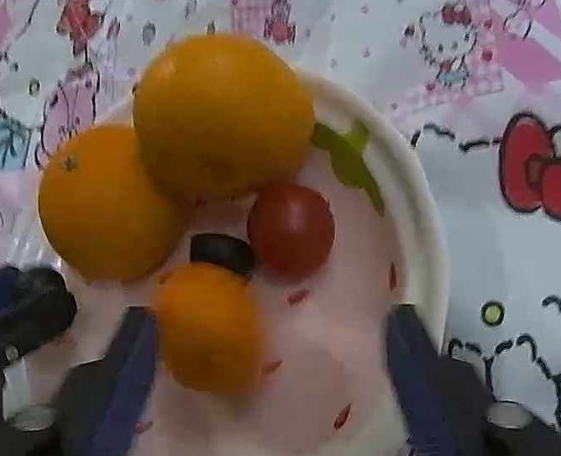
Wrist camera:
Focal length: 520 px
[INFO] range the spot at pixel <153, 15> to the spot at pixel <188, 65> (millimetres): 108
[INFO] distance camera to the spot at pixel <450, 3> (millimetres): 182
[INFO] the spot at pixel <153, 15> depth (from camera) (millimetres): 246
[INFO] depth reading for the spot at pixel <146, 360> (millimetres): 108
